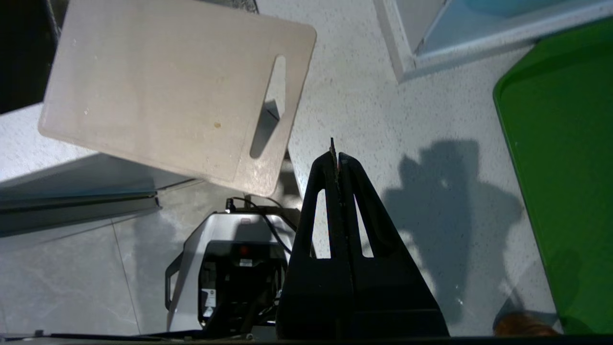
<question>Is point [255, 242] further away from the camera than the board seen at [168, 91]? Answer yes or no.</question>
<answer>yes</answer>
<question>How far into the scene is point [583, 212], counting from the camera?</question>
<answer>approximately 396 millimeters</answer>
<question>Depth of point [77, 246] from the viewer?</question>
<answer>approximately 1413 millimeters</answer>
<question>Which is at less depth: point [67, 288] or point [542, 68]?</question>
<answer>point [542, 68]</answer>
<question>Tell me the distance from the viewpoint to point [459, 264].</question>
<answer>approximately 413 millimeters</answer>
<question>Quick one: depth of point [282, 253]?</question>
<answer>approximately 1077 millimeters</answer>
